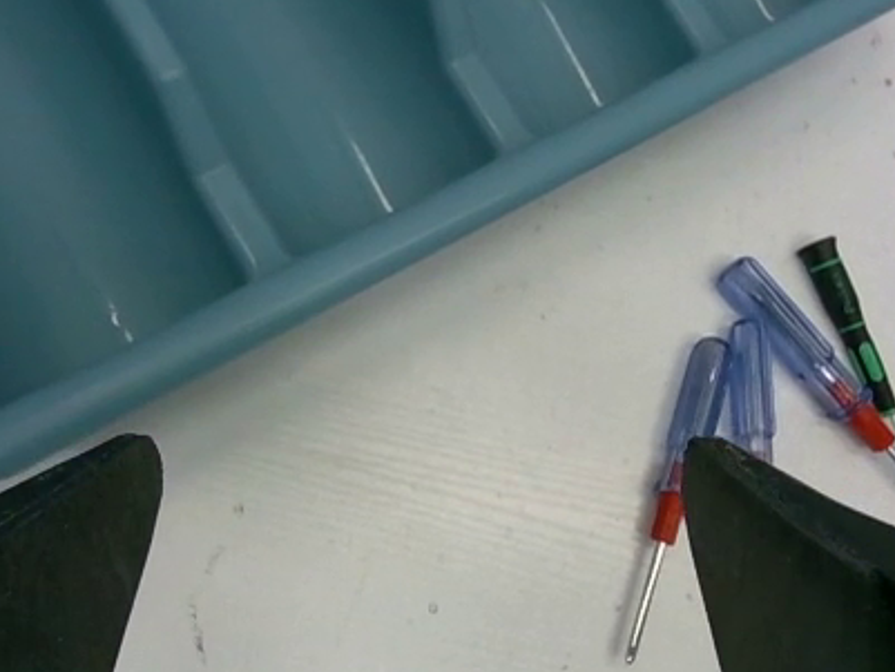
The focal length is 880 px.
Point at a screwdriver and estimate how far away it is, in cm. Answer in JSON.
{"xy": [701, 389], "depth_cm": 41.4}
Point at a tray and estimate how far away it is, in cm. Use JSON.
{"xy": [106, 90], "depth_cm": 36.3}
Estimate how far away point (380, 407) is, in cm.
38.5
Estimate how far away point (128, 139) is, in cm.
36.4
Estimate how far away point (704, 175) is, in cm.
45.6
